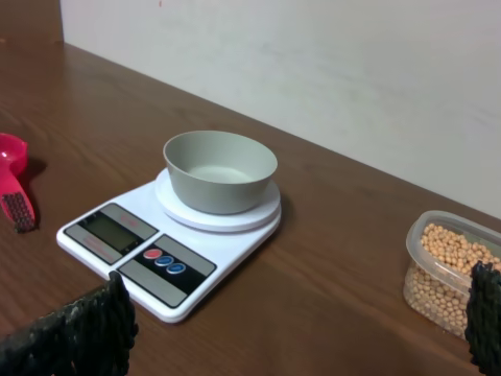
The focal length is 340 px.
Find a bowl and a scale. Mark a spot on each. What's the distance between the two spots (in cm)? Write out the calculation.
Bowl: pixel (220, 165), depth ≈ 41.5 cm
Scale: pixel (174, 247), depth ≈ 32.1 cm
Difference across the image ≈ 8.6 cm
Depth difference = 41.5 - 32.1 = 9.4 cm
Distance = sqrt(difference across the image^2 + depth difference^2) = sqrt(8.6^2 + 9.4^2) = 12.7 cm
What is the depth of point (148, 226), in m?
0.337
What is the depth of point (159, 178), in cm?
38.2
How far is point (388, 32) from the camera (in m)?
0.552
